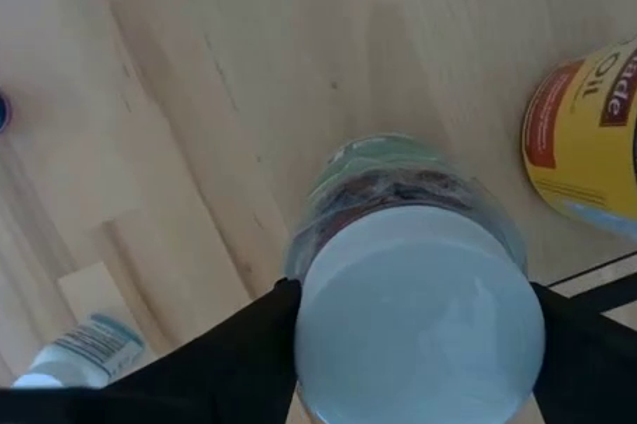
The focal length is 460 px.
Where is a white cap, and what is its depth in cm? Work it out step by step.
Pixel: (422, 328)
Edges: (297, 330), (543, 330)
Size in the image = 543 - 297 = 246 px
Real size ≈ 4.8 cm
Distance from the camera = focal length × real size / size in the image = 460 × 4.8 / 246 = 9.0 cm
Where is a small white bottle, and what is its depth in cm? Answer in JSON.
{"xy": [83, 361], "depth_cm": 30.5}
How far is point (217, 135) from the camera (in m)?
0.337
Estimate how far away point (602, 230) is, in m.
0.210
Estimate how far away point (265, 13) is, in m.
0.185
